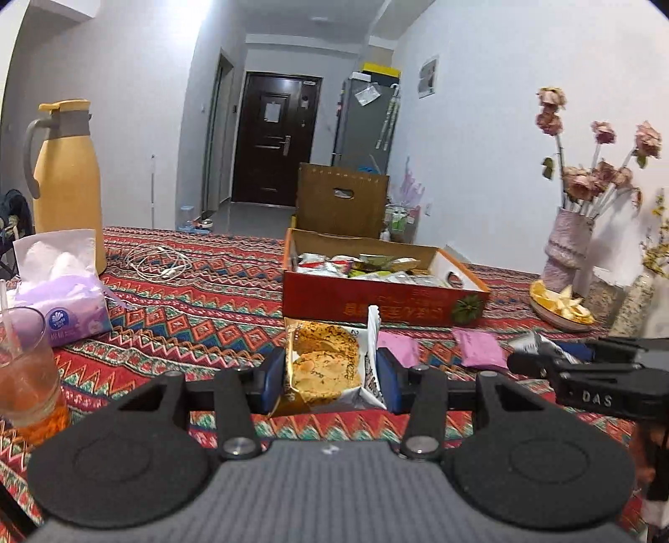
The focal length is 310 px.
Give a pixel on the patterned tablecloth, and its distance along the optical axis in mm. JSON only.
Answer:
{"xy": [200, 309], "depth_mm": 417}

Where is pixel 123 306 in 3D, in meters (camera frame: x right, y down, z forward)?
(-0.301, 0.040, 0.376)

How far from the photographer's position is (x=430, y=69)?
1.961 m

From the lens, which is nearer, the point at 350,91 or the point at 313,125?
the point at 350,91

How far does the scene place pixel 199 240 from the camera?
684 mm

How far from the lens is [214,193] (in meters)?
3.882

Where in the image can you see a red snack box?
(378, 300)

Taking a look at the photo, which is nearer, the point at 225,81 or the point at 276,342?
the point at 276,342

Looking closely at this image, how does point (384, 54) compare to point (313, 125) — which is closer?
point (384, 54)

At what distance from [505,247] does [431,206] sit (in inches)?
33.95

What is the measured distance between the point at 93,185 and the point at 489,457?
1.936 feet

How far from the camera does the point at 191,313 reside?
405mm

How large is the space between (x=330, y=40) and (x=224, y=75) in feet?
5.338

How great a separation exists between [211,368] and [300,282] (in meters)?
0.165

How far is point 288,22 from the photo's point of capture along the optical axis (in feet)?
9.975

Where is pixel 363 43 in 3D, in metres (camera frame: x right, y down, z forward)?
(0.415, -3.178, 3.343)

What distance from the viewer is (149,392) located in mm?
80

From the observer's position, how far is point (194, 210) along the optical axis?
310.5 centimetres

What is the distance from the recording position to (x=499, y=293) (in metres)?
0.655
